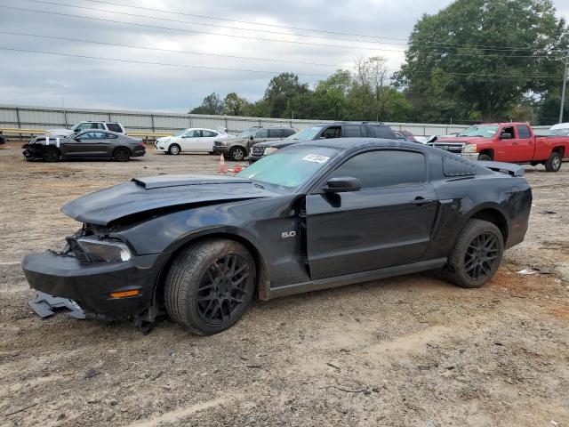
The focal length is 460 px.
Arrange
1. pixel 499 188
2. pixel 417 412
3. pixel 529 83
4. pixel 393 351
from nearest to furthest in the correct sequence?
pixel 417 412
pixel 393 351
pixel 499 188
pixel 529 83

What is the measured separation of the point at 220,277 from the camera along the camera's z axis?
347cm

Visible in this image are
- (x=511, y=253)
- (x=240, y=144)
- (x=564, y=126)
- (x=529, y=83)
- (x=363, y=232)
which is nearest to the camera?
(x=363, y=232)

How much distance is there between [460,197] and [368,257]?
125cm

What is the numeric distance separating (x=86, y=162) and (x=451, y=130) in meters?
38.8

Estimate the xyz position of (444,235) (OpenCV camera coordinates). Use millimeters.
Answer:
(1578, 215, 4516)

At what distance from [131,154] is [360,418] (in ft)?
62.1

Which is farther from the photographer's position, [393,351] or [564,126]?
[564,126]

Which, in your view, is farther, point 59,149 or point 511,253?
point 59,149

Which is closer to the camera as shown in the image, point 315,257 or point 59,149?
point 315,257

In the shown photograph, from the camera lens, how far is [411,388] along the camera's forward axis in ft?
9.64

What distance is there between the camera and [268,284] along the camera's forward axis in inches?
145

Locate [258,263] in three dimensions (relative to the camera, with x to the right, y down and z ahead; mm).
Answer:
(-213, 408, 3713)

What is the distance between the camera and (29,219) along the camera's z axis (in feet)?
25.6

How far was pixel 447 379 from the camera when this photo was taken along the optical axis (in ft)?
10.0

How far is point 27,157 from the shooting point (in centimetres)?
1848

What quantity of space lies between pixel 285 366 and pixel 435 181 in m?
2.47

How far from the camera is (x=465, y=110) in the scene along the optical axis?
6506 centimetres

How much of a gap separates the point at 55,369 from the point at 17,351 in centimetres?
45

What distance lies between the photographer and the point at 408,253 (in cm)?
433

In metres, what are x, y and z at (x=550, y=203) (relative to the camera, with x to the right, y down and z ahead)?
(5.97, -0.23, 10.23)

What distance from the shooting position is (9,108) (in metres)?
32.0

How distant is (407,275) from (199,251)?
270 cm
